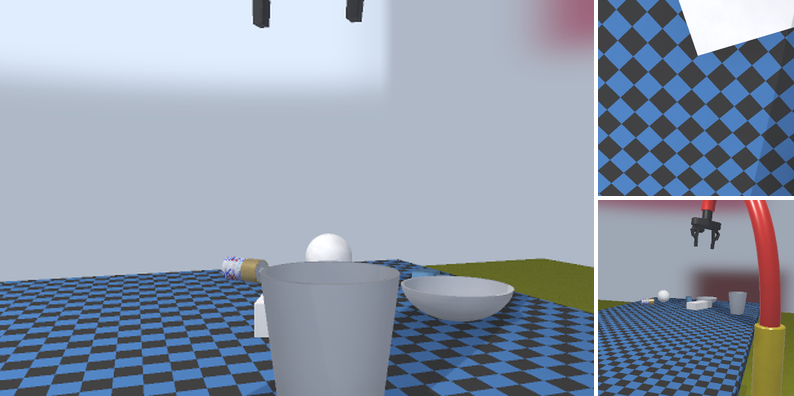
The surface at (757, 62) sits 0.360 m from the camera.
The distance between the lens and the block near (753, 5) is 0.315 m.
The photo places the surface at (704, 50) at a depth of 0.334 m.
The range from the camera to the surface at (720, 137) is 0.391 m.
The surface at (663, 166) is at a depth of 0.412 m.
